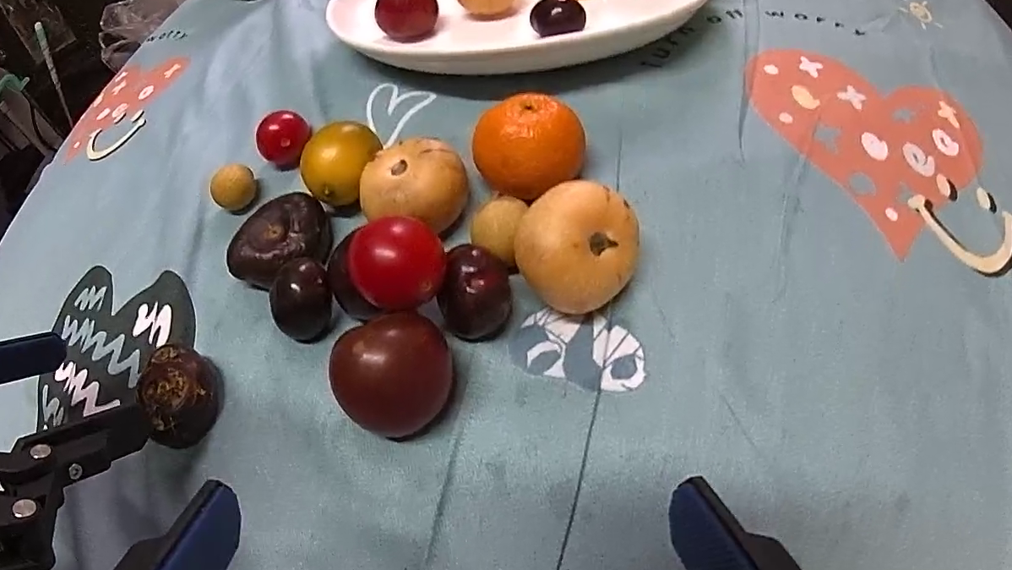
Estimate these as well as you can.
What should the robot do to move the orange at pixel <528, 149> to where the white oval plate at pixel <626, 30> is? Give the distances along the camera's left/right, up/down and forward/back. I need it in inches.
Answer:
Right by 2.0 inches, up by 2.8 inches and forward by 0.6 inches.
Is the small red tomato at pixel <396, 255> less broad than 0.61 inches?
Answer:
No.
Moving the small red tomato at pixel <396, 255> horizontally to reach the white oval plate at pixel <626, 30>: right or left?
Answer:
Right.
